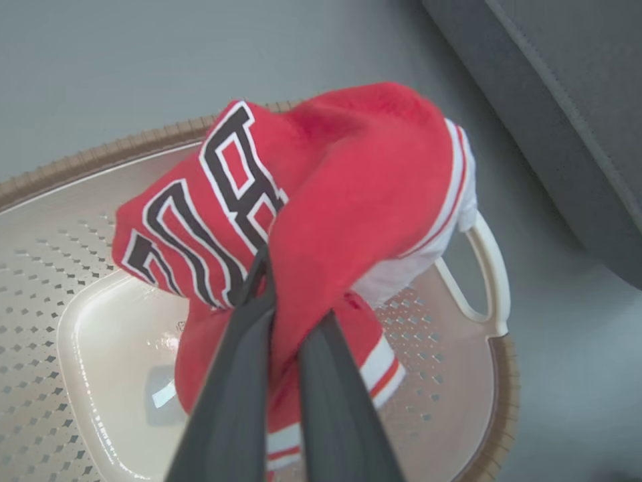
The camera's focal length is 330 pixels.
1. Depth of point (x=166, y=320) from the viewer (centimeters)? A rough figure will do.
29 centimeters
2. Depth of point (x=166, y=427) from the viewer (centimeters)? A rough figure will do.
27 centimeters
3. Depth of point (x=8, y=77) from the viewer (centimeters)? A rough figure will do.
30 centimeters
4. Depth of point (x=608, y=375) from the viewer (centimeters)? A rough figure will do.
39 centimeters
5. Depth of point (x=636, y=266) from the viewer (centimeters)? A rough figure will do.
32 centimeters
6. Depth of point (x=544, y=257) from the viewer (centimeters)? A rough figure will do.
40 centimeters
